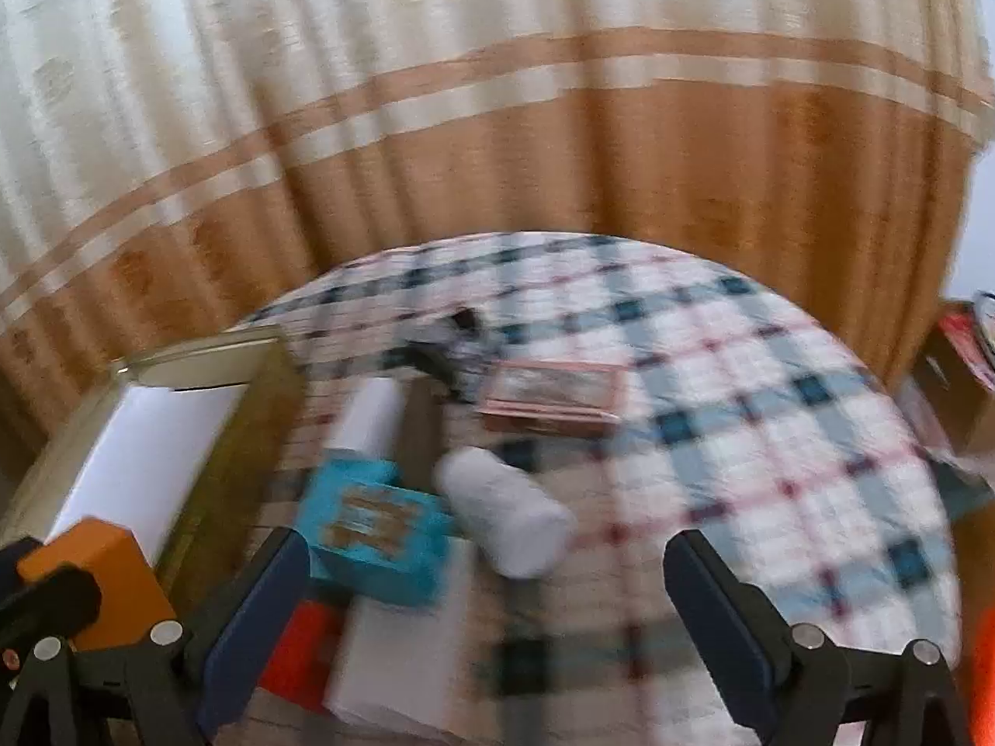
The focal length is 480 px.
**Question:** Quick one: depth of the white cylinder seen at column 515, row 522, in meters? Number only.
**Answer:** 0.173

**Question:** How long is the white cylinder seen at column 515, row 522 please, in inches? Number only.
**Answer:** 2.6

